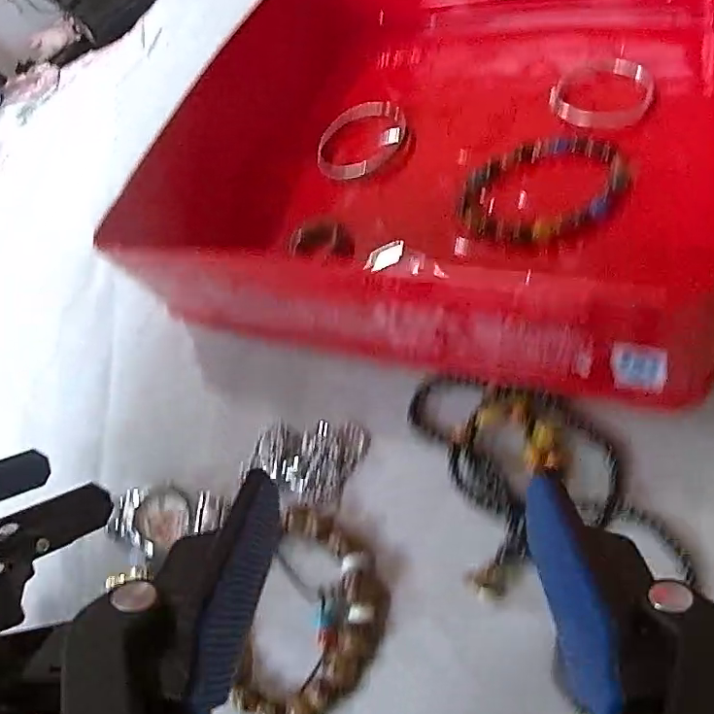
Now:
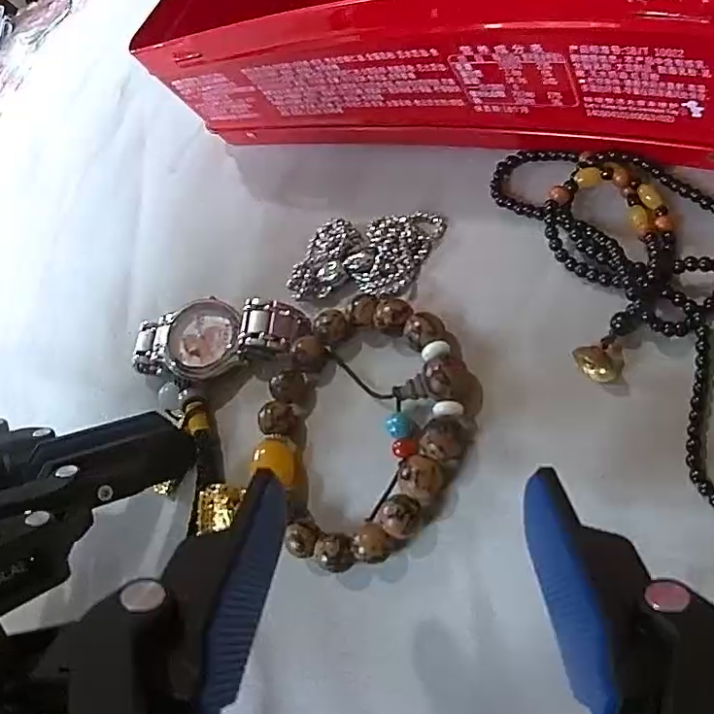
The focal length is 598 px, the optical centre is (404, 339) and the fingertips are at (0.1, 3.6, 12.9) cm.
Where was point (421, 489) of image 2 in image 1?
[338, 678]
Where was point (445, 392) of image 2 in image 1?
[359, 599]
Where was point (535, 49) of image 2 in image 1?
[442, 311]
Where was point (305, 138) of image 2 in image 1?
[254, 333]
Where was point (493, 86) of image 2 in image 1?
[408, 330]
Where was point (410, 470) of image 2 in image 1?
[330, 661]
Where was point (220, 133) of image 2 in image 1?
[179, 315]
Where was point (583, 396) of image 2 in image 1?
[472, 609]
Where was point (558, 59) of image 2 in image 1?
[462, 320]
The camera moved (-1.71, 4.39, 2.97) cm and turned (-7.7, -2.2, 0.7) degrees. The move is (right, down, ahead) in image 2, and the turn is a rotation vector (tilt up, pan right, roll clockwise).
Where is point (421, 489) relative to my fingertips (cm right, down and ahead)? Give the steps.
Match in image 1: (338, 678)
Lens distortion: too large to triangulate
Depth ≈ 14.9 cm
Right of the camera = (x − centre x) × depth ÷ focal length = (421 − 404) × 14.9 ÷ 598 = 0.4 cm
Down from the camera = (y − centre y) × depth ÷ focal length = (489 − 339) × 14.9 ÷ 598 = 3.7 cm
Offset = (right, down, depth) − fingertips = (0.4, 3.7, 14.9) − (0.1, 3.6, 12.9) = (0.3, 0.1, 2.0) cm
Would closing now pinch that exact spot? no
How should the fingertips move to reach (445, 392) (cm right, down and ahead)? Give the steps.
Match in image 1: (359, 599)
Lens distortion: too large to triangulate
Depth ≈ 15.5 cm
Right of the camera = (x − centre x) × depth ÷ focal length = (445 − 404) × 15.5 ÷ 598 = 1.1 cm
Down from the camera = (y − centre y) × depth ÷ focal length = (392 − 339) × 15.5 ÷ 598 = 1.4 cm
Offset = (right, down, depth) − fingertips = (1.1, 1.4, 15.5) − (0.1, 3.6, 12.9) = (1.0, -2.2, 2.6) cm
Would closing now pinch that exact spot? no
